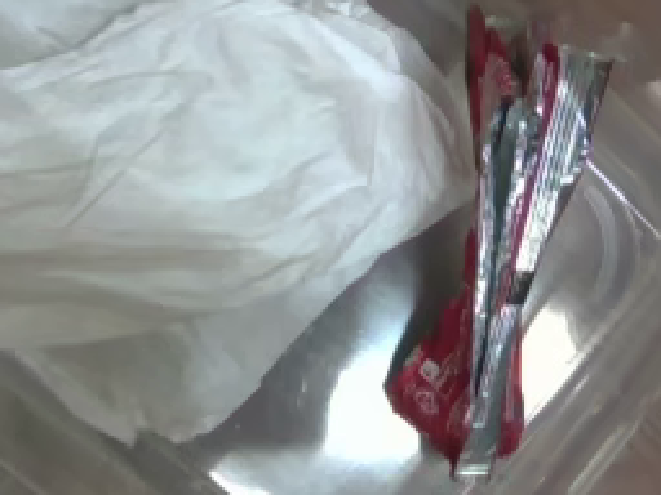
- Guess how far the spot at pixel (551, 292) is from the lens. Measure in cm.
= 27.9
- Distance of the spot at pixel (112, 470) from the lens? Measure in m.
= 0.253
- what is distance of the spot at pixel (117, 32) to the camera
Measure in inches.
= 9.3
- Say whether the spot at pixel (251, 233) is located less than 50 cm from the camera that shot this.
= Yes
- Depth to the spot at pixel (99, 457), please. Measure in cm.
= 25.3
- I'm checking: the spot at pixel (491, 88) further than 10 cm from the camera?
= Yes
